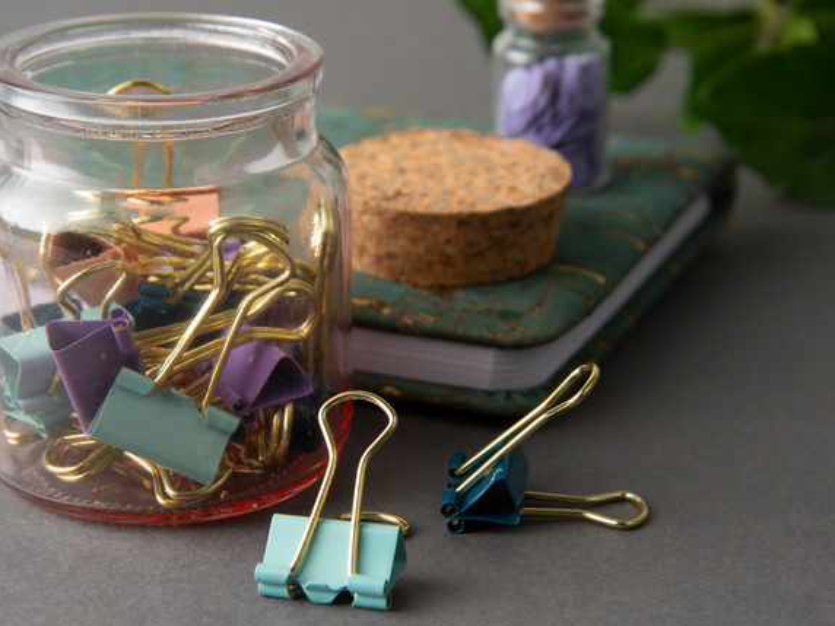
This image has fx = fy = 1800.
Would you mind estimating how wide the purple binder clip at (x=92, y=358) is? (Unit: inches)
0.8 inches
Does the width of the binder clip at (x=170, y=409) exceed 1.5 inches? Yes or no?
no
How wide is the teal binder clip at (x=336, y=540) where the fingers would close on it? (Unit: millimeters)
24 millimeters
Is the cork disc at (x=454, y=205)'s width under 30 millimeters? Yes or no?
no
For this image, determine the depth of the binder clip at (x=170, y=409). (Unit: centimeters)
30.6 centimeters
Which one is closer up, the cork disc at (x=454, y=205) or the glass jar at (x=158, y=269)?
the glass jar
